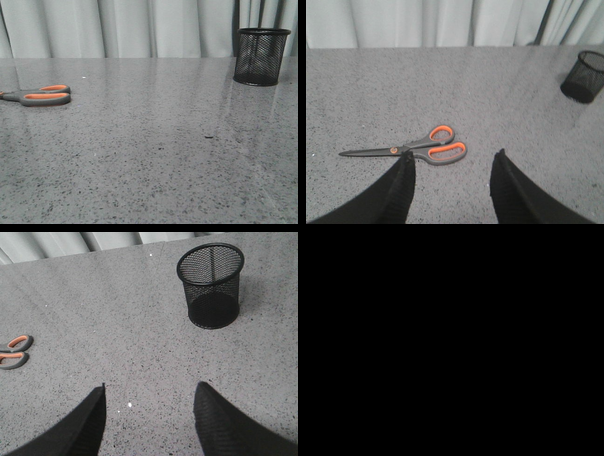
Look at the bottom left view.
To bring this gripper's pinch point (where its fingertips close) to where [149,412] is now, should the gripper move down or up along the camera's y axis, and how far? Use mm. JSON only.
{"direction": "down", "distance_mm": 67}

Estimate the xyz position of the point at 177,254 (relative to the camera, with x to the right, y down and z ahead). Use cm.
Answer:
(5.9, -18.6, 50.8)

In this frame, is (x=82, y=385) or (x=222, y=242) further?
(x=222, y=242)

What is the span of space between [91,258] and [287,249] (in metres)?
0.448

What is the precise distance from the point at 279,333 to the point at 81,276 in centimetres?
44.8

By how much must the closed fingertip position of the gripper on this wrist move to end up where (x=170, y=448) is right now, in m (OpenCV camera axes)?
(0.022, 0.098, 0.156)

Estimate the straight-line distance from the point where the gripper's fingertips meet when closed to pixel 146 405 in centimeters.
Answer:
20.6

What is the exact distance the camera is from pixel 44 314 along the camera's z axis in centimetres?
50.6

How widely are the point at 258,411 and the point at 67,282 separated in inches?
19.44

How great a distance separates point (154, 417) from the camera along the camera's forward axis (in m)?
0.301

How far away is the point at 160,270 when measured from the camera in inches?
19.39

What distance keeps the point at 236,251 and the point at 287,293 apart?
0.402ft

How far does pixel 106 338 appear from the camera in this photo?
41.1 centimetres

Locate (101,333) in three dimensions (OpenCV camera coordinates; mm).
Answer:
(-91, -11, 423)

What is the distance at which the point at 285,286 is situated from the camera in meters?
0.373

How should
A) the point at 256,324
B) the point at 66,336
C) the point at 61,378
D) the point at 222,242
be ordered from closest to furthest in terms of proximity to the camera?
the point at 256,324 < the point at 61,378 < the point at 66,336 < the point at 222,242

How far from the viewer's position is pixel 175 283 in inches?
17.80

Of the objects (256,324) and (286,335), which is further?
(256,324)

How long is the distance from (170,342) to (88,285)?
0.890ft

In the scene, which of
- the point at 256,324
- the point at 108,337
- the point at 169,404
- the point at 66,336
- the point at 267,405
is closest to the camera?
the point at 267,405

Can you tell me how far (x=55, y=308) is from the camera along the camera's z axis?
1.670 feet

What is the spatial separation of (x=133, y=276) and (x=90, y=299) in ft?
0.349

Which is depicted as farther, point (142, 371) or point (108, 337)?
point (108, 337)

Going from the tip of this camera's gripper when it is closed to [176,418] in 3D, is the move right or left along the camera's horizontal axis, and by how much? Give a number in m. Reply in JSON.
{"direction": "right", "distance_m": 0.032}

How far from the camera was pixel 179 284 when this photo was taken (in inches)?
17.58

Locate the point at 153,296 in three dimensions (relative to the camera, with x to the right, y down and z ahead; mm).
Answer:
(5, -83, 447)

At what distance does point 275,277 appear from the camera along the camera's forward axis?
391mm
